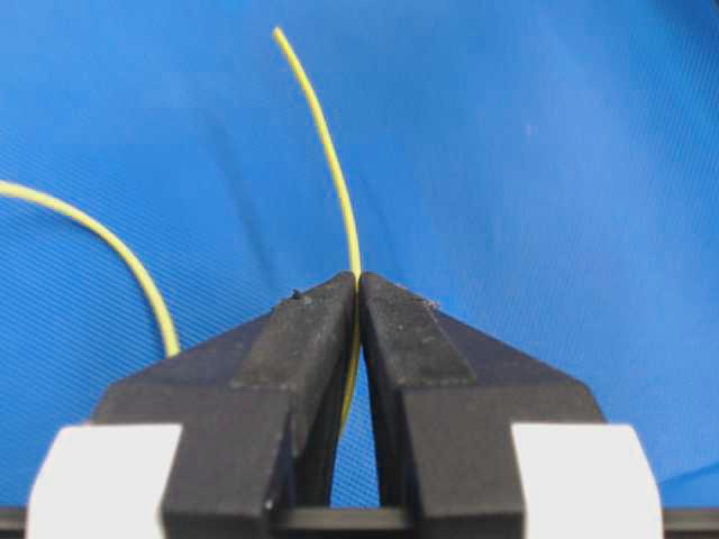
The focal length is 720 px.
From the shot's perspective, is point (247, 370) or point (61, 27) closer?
point (247, 370)

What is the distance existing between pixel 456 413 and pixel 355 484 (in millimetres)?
130

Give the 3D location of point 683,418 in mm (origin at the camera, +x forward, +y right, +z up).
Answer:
(211, 100, -46)

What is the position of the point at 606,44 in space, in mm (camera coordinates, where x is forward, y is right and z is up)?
(237, 86, 73)

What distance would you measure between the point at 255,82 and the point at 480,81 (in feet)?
0.235

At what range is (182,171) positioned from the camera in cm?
21.1

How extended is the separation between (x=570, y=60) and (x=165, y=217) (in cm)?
13.9

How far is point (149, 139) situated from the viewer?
0.698 ft

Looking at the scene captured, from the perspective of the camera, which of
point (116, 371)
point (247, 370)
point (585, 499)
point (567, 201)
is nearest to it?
point (585, 499)

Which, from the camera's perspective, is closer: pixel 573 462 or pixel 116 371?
pixel 573 462

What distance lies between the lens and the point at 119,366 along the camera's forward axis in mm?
194

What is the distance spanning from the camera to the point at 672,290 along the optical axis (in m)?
0.221

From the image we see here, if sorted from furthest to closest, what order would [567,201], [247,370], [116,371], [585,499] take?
[567,201] → [116,371] → [247,370] → [585,499]

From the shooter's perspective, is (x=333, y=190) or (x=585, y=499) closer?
(x=585, y=499)

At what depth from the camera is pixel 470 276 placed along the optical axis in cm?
21.4

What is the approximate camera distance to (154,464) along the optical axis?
0.067 meters

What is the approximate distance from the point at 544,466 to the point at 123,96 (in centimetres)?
18.5

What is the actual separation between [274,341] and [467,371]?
27mm

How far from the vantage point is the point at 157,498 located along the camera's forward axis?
0.209ft

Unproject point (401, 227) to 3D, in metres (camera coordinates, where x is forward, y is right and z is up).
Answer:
(0.216, 0.017, 0.011)

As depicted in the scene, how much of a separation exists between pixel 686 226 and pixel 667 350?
0.041 meters

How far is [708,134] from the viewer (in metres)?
0.236

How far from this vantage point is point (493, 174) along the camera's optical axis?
0.225 metres
